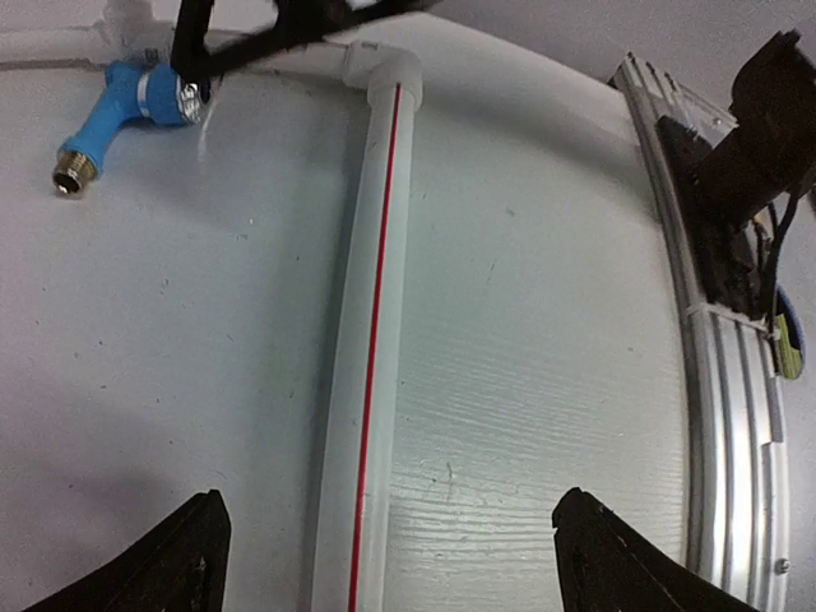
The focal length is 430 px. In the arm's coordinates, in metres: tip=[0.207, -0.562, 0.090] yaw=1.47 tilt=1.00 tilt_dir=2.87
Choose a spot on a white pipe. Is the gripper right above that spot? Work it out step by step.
White pipe: at (352, 517)
Where the gripper would land: (362, 521)
Offset right in the image: about -0.003 m
Offset up in the image: about 0.002 m
Image right, in the arm's axes = (cos(yaw), sin(yaw)) = (cos(1.47), sin(1.47)) = (0.101, 0.995)
Image up, in the arm's axes = (-sin(yaw), cos(yaw)) = (-0.995, 0.101)
Move = offset right * image right + offset up * image up = -0.003 * (0.101, 0.995) + 0.002 * (-0.995, 0.101) = (-0.002, -0.003) m
Target = tip + move = (0.207, -0.562) + (-0.002, -0.003) = (0.205, -0.565) m
Distance to move = sqrt((-0.002)^2 + (-0.003)^2) = 0.004 m
Lined up (within 0.02 m)? 0.004 < 0.02, so yes
